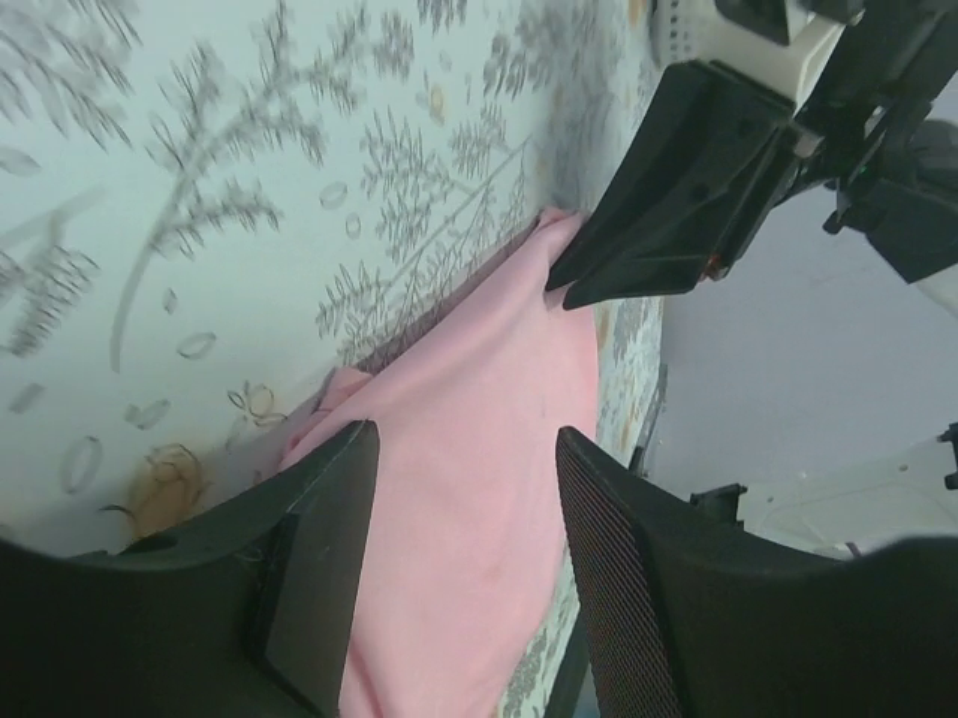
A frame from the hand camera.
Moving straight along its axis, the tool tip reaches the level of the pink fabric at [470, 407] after 5.4cm.
